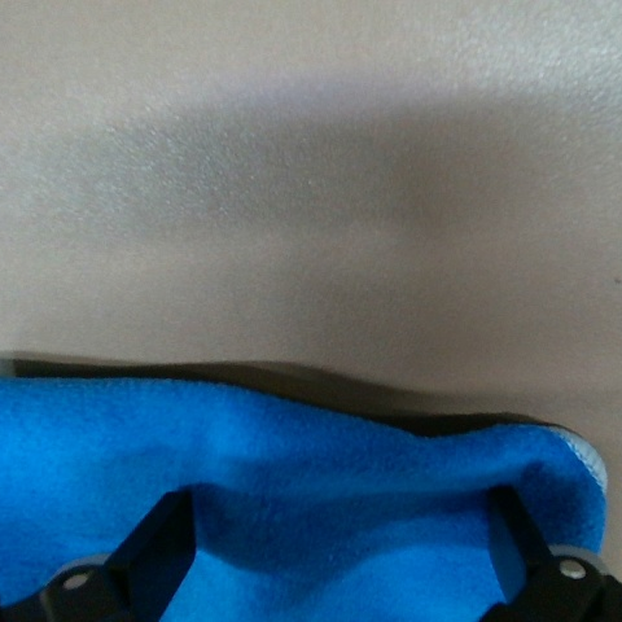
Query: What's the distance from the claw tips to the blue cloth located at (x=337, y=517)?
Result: ~0.025 m
